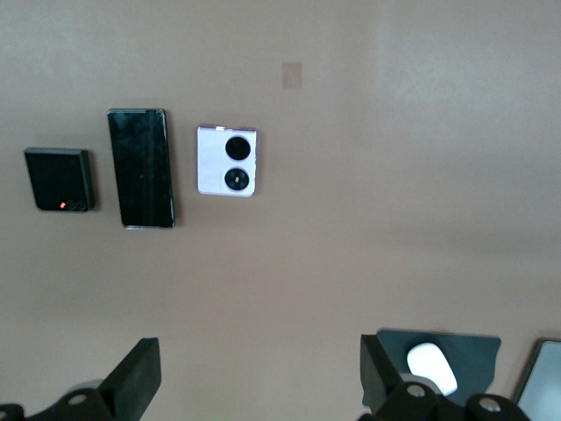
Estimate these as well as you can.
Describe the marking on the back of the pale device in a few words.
two large black circles
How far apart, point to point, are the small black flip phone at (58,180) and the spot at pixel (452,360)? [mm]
649
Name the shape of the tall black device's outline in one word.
rectangle
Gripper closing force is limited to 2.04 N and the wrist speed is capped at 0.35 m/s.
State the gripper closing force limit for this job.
2.04 N
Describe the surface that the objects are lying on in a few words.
a plain beige surface
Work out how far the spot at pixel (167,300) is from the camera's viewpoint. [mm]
516
